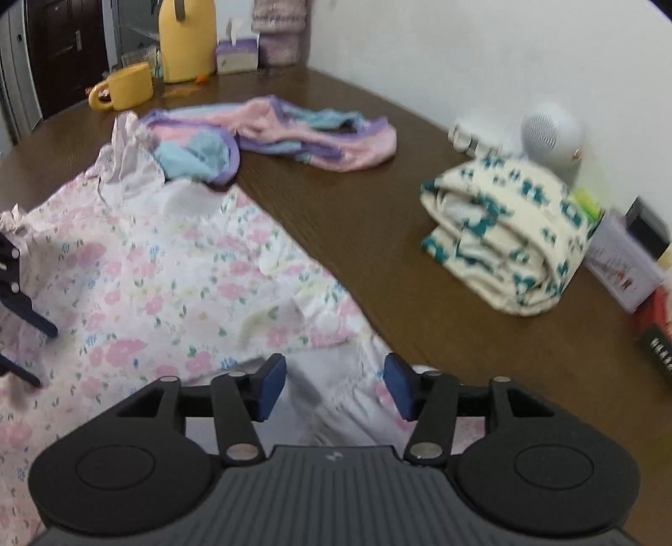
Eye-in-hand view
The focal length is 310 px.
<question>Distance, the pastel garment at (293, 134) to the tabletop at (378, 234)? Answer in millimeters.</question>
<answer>~169 mm</answer>
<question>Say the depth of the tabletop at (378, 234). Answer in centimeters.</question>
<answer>~26 cm</answer>
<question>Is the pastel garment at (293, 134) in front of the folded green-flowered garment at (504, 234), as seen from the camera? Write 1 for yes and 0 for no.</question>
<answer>0</answer>
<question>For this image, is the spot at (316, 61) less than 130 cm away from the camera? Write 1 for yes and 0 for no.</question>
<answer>1</answer>
